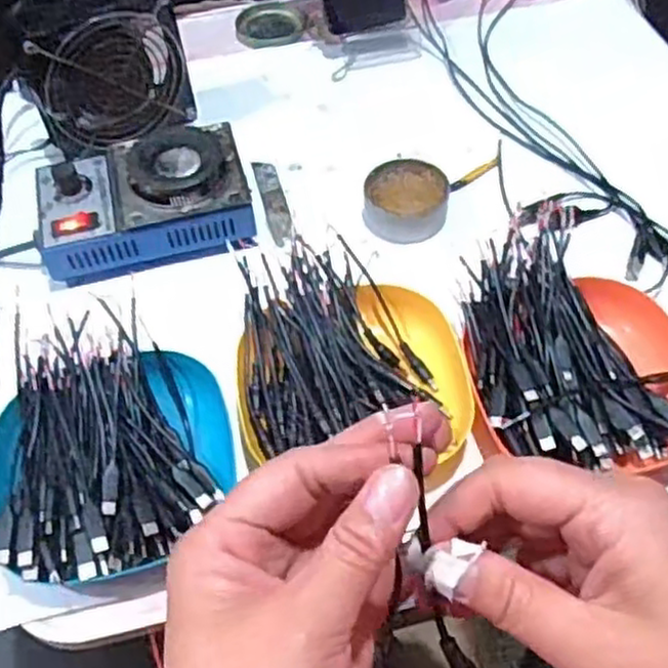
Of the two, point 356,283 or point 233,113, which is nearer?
point 356,283

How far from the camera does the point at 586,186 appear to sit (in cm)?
58.9

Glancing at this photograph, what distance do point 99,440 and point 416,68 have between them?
1.439 ft

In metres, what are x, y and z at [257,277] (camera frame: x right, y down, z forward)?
(-0.050, -0.037, 0.504)

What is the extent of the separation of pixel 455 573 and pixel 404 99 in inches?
19.76

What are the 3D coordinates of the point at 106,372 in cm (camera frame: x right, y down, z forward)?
(-13.9, 2.3, 46.7)

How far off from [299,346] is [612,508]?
27.1cm

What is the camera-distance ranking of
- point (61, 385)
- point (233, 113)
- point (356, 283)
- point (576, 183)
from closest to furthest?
point (61, 385) → point (356, 283) → point (576, 183) → point (233, 113)

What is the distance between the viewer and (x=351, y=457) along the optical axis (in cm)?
24.7

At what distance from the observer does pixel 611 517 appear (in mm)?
231

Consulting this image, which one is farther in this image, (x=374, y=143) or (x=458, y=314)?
(x=374, y=143)

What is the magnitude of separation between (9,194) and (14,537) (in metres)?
0.32

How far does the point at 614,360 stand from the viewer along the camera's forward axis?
0.47m

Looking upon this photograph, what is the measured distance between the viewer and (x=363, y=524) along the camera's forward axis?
23.5 centimetres

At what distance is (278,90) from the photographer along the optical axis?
0.68 metres

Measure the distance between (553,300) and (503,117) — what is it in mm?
227

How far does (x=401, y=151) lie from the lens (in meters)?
0.62

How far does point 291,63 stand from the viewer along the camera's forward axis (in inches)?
27.74

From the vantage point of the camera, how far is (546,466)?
0.24 metres

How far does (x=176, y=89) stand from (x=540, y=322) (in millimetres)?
364

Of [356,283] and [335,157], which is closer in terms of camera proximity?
[356,283]

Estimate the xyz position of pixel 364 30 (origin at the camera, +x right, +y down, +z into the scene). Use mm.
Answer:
(28, -276, 694)

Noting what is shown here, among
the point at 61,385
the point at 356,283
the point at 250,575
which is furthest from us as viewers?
the point at 356,283
